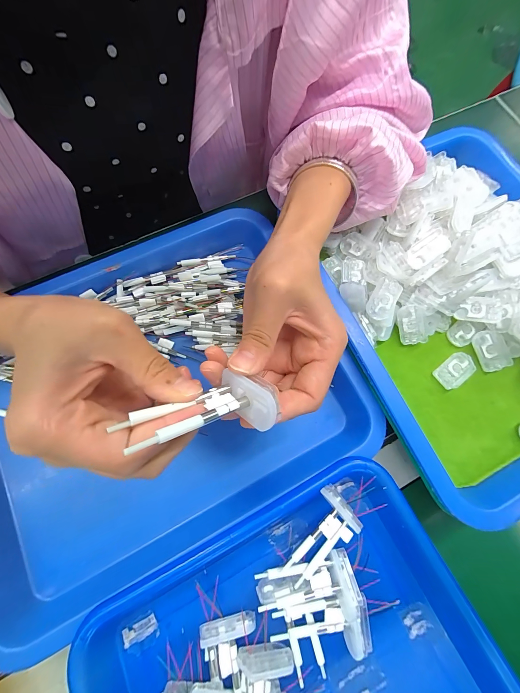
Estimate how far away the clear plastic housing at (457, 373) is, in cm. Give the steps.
Opposite edges: (440, 384), (471, 357)
Physical span: about 3.8 cm
Span in pixels = sqrt((471 - 440)^2 + (384 - 357)^2) = 41 px
Focal length: about 270 px
Distance = focal length * physical span / span in pixels = 270 * 3.8 / 41 = 25.0 cm
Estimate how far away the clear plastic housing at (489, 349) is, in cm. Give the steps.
Opposite edges: (483, 330), (500, 370)
Physical span: about 3.9 cm
Span in pixels = sqrt((500 - 483)^2 + (370 - 330)^2) = 43 px
Distance = focal length * physical span / span in pixels = 270 * 3.9 / 43 = 24.5 cm
